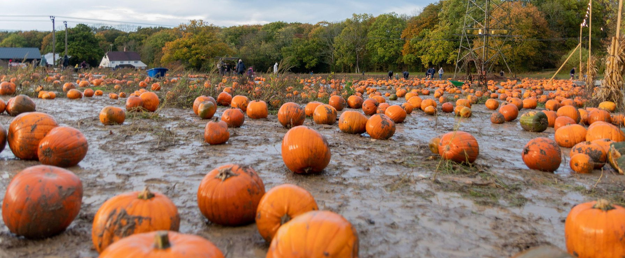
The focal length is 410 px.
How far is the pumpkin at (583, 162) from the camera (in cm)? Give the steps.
Opposite edges: (569, 163), (594, 163)
Real size ≈ 30.2 cm
Size in pixels = 594 − 569 = 25 px
Distance from the camera = focal length × real size / size in pixels = 410 × 30.2 / 25 = 495.3 cm
